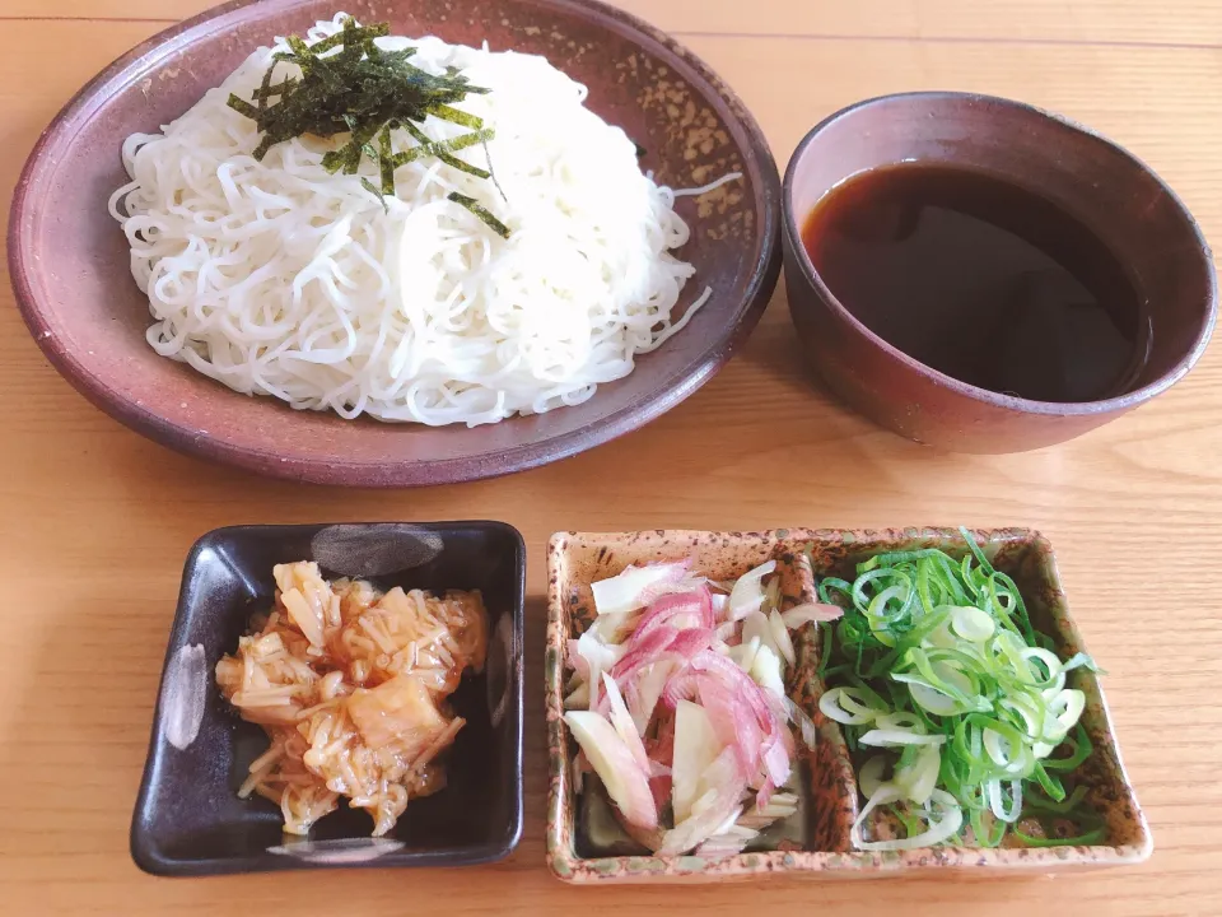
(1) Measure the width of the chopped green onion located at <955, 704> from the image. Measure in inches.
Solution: around 2.4 inches
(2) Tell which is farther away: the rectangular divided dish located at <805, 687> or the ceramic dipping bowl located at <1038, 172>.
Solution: the ceramic dipping bowl
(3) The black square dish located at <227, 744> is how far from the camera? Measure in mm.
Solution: around 293 millimetres
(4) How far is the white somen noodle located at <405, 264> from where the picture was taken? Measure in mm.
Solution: around 341 millimetres
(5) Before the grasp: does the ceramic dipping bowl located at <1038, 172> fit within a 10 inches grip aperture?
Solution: yes
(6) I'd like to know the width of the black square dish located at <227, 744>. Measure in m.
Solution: around 0.092 metres
